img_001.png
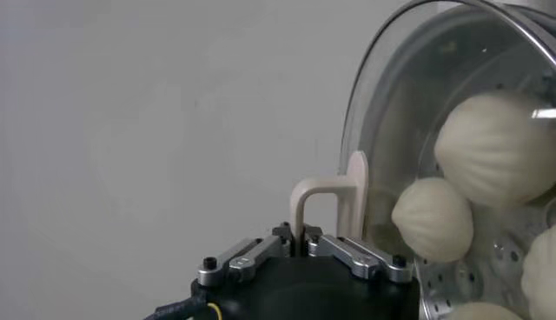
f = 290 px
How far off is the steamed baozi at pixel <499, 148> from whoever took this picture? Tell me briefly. The depth is 171 mm.
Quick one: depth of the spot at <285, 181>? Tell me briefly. Roughly 525 mm from the viewpoint.
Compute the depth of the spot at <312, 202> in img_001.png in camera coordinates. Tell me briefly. It's about 532 mm away.
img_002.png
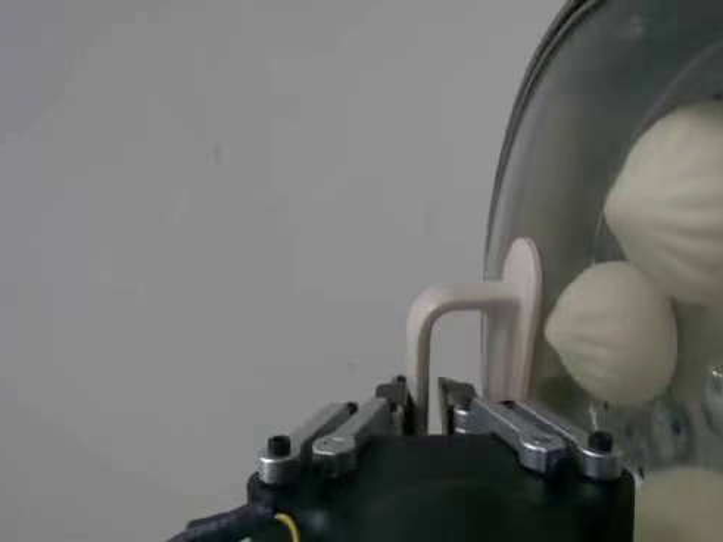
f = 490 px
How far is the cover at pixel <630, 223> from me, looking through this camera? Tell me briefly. The cover at pixel <630, 223> sits about 186 mm away.
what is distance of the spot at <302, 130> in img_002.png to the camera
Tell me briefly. Close to 502 mm.
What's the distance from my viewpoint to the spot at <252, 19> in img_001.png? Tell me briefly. Close to 491 mm.
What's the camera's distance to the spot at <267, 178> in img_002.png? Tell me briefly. 510 mm, roughly.
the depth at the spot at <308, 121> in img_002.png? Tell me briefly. 500 mm.
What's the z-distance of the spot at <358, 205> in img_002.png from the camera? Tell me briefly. Roughly 510 mm from the viewpoint.
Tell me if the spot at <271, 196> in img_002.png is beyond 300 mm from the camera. yes
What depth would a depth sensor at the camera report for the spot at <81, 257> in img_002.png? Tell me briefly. 532 mm, roughly.
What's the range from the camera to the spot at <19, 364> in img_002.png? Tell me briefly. 552 mm, roughly.
